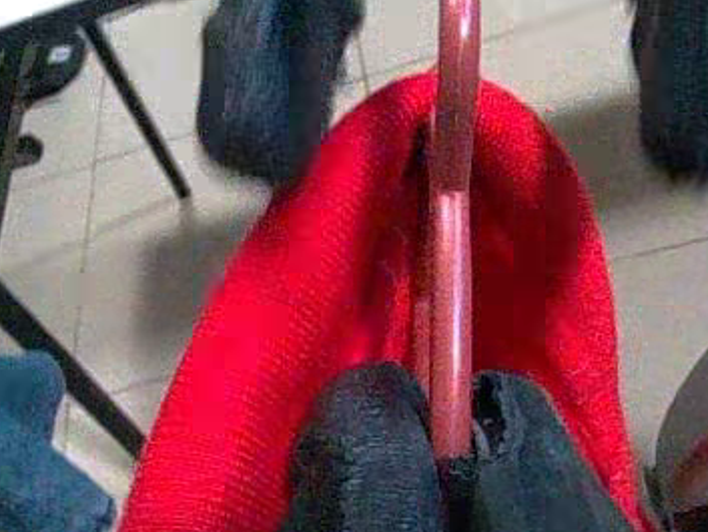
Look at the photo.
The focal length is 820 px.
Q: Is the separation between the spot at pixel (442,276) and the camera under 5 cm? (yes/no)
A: no
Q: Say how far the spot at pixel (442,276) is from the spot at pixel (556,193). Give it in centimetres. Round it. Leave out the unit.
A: 6
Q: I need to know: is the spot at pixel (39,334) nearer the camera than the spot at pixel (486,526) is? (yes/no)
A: no
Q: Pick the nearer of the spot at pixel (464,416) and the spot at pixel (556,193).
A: spot at pixel (464,416)
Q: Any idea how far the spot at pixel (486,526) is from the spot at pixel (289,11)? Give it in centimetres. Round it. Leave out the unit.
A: 7
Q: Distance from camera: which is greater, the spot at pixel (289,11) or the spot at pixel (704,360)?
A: spot at pixel (704,360)
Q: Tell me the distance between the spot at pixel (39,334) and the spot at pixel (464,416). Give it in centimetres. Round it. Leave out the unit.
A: 85
